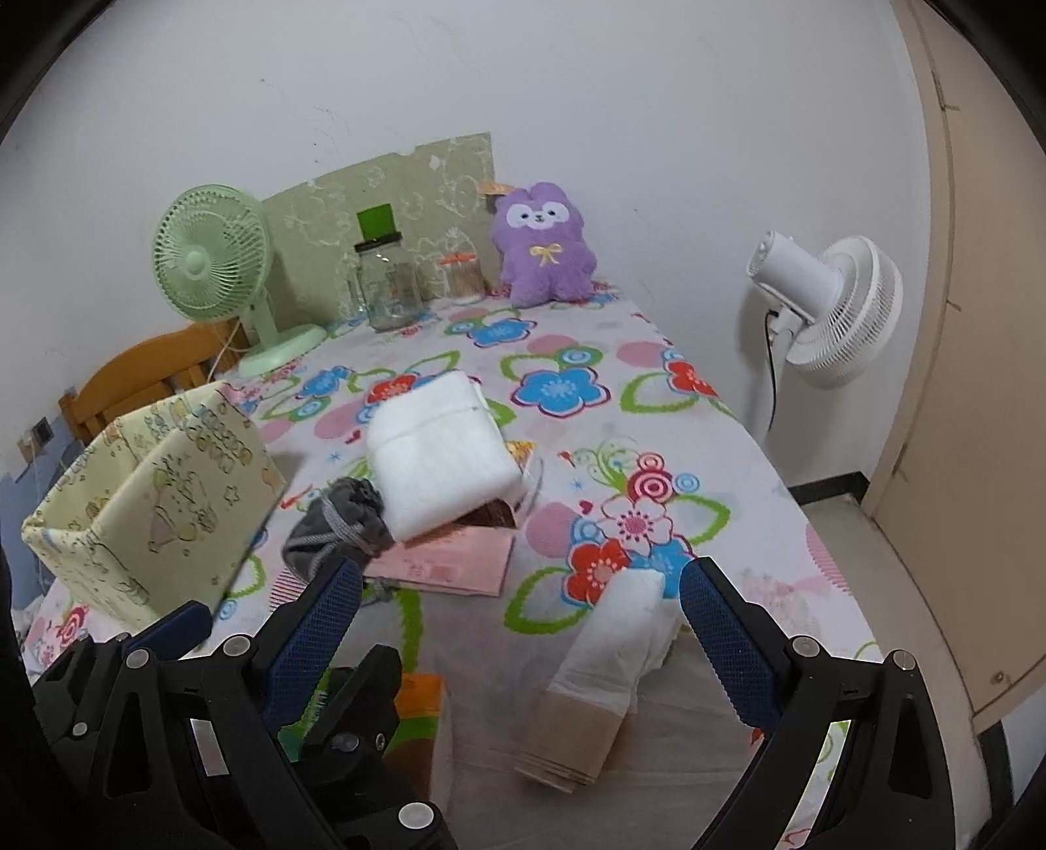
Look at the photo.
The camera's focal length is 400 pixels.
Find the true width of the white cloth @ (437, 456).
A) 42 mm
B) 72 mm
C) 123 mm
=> B)
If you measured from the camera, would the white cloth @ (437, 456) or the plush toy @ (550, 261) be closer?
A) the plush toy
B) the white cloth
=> B)
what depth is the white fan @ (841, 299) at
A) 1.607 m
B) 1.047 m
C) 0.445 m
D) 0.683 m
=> C)
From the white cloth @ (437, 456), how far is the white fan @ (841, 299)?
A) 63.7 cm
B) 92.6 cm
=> A)
